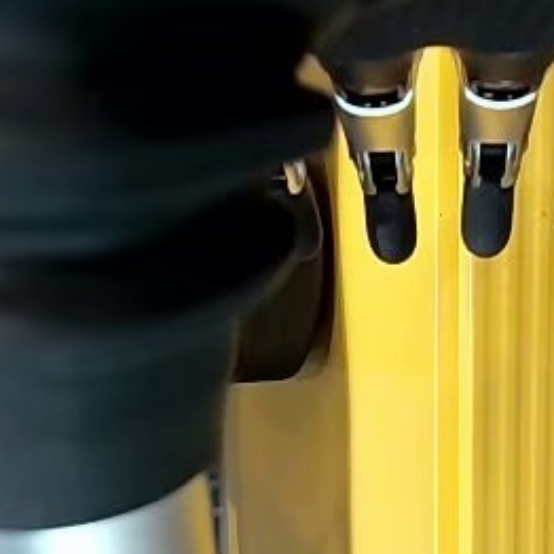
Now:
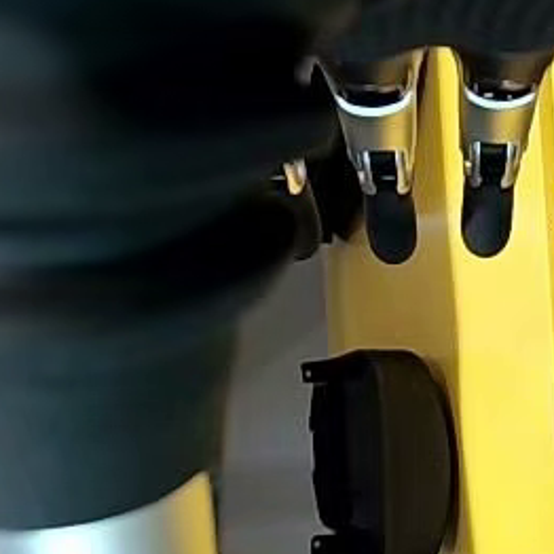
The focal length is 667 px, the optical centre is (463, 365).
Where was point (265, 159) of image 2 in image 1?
on the gripper
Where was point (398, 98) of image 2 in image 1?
on the gripper
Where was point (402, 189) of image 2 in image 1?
on the gripper
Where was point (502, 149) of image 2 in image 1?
on the gripper
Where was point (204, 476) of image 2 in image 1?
on the gripper
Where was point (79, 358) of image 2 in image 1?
on the gripper
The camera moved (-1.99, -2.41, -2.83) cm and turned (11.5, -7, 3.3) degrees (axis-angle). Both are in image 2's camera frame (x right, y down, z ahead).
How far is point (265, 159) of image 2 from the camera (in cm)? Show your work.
In image 1: it moves with the camera, so can't triangulate
Depth: about 5.7 cm
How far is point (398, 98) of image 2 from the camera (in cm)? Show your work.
In image 1: it moves with the camera, so can't triangulate
Depth: about 12.8 cm
